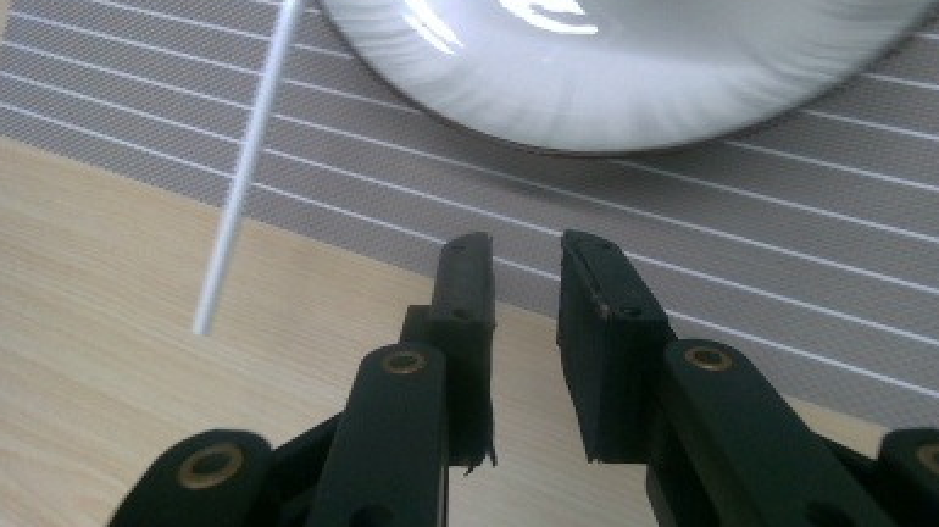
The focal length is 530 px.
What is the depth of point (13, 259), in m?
0.218
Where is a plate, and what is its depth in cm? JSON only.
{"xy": [615, 47], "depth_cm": 15.1}
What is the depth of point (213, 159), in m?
0.194
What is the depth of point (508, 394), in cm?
16.5
